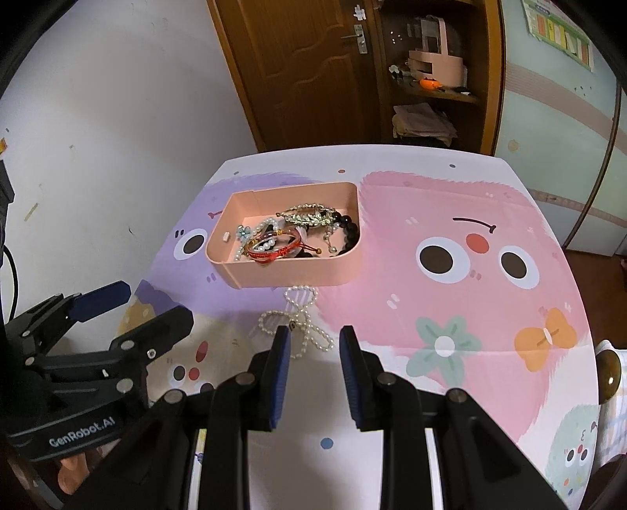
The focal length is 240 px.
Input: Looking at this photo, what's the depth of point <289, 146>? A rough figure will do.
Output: 59 in
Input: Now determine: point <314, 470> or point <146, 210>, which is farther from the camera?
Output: Point <146, 210>
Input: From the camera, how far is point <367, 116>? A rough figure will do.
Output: 48 in
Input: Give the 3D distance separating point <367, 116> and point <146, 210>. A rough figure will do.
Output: 50 in
